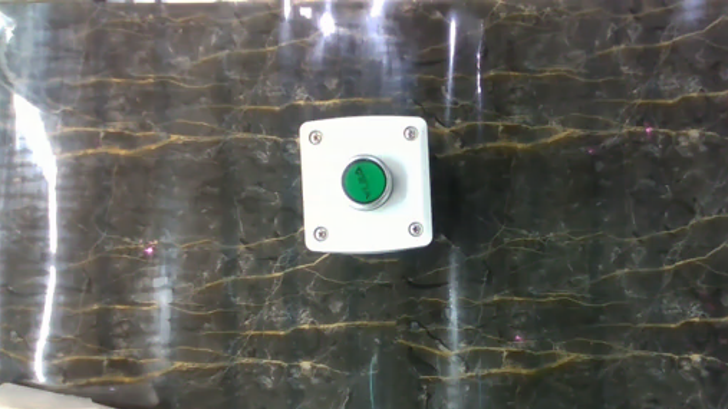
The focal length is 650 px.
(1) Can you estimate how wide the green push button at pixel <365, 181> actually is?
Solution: 2.3 centimeters
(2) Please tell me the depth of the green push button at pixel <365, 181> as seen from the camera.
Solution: 33.6 centimeters
